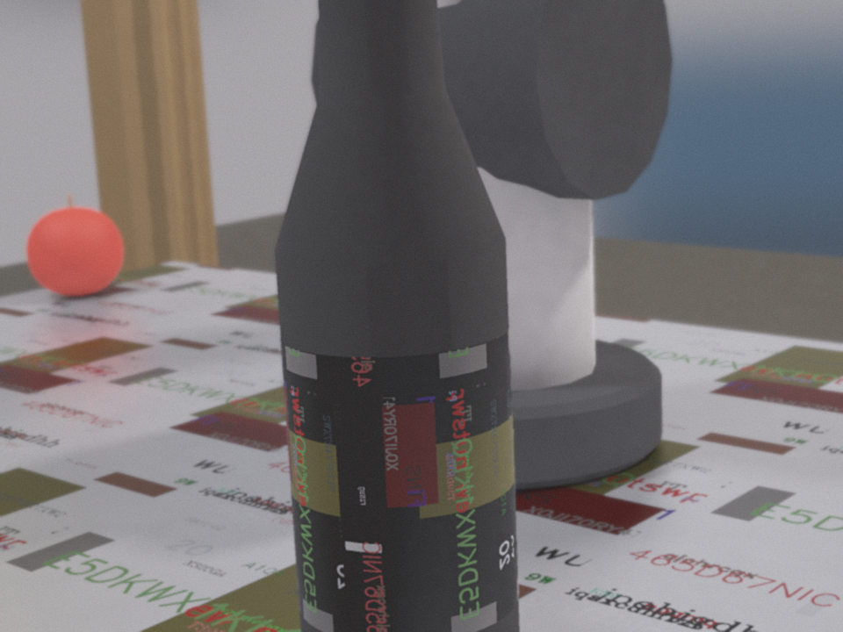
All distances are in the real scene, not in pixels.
Say how far pixel (241, 297) is from pixel (320, 595). Roughly 670 millimetres.
What's the distance to pixel (291, 423) from the camera position? Roughly 376 millimetres.
Which object has the greater depth, pixel (629, 264) or pixel (291, 609)? Pixel (629, 264).
From the camera, how far is pixel (241, 297)? Roughly 1034 millimetres.
